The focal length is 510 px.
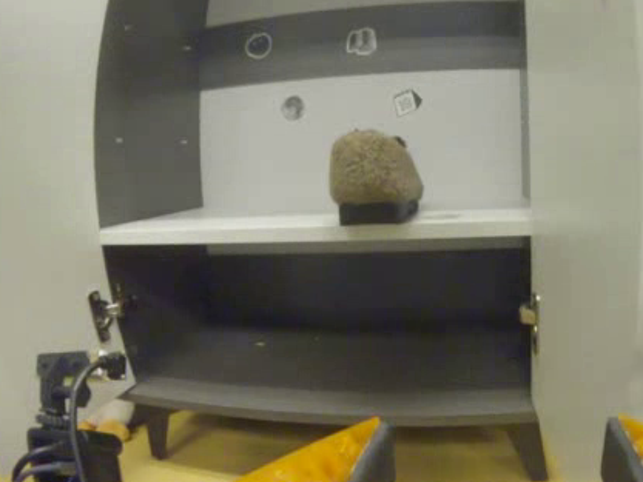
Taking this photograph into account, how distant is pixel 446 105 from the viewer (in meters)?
0.649

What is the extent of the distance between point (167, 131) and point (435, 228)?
0.449 meters

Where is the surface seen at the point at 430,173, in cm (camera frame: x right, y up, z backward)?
(15.1, 10.8, -67.5)

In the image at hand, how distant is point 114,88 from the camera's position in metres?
0.538

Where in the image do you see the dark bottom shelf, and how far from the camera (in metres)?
(310, 394), 0.485 metres

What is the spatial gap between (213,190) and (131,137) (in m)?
0.213

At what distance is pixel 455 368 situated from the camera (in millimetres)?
502

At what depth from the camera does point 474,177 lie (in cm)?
65.8

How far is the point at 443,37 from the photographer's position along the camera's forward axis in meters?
0.630

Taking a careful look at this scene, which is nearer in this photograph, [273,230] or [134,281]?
[273,230]

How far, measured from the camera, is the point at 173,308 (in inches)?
25.75

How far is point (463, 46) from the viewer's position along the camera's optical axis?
0.625 metres

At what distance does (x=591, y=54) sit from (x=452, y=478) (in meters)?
0.475

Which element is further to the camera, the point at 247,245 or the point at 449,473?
the point at 247,245

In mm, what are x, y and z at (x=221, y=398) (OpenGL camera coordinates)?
(-116, -181, -491)

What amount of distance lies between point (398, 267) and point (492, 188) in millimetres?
182

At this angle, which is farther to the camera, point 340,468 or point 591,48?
point 591,48

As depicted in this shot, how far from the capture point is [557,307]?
291mm
